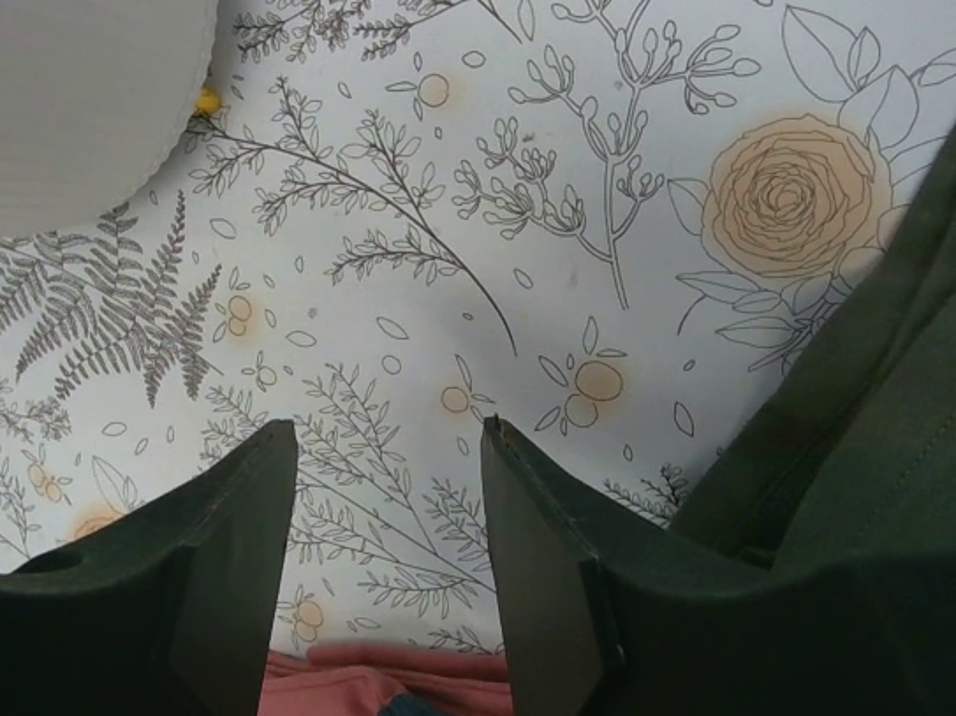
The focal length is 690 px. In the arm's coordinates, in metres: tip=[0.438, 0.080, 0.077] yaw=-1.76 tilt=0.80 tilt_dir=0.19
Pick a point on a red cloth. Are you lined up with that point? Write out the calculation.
Red cloth: at (319, 702)
Where the gripper would land if it went straight down: (463, 381)
Gap right in the picture ≈ -0.039 m
Gap up in the picture ≈ -0.103 m
Picture right, in the arm's axes = (cos(yaw), sin(yaw)) = (cos(-1.76), sin(-1.76)) = (-0.188, -0.982)
Picture up, in the arm's axes = (-sin(yaw), cos(yaw)) = (0.982, -0.188)
Move = gap right × picture right + gap up × picture up = -0.039 × (-0.188, -0.982) + (-0.103) × (0.982, -0.188) = (-0.094, 0.058) m
New position = tip + move = (0.438, 0.080) + (-0.094, 0.058) = (0.344, 0.138) m
Length of the move = √((-0.094)² + 0.058²) = 0.110 m
Lined up (within 0.02 m)? 0.110 ≥ 0.02, so no
